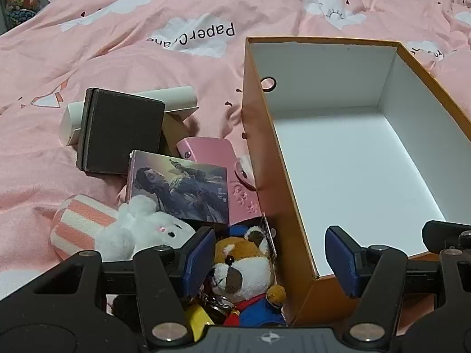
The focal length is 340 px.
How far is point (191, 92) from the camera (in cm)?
36.3
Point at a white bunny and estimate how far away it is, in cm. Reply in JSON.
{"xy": [142, 229], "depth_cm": 19.5}
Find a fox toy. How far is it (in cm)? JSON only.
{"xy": [244, 270], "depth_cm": 23.4}
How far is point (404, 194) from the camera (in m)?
0.367
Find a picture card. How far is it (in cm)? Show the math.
Location: (183, 187)
Opposite edges: (127, 178), (228, 198)
Apparent size = √((228 − 127)² + (198 − 178)²) = 103 px
Physical size ≈ 8.4 cm
Distance from the camera = focal length × physical size ÷ apparent size = 340 × 8.4 ÷ 103 = 27.7 cm
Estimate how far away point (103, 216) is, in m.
0.195
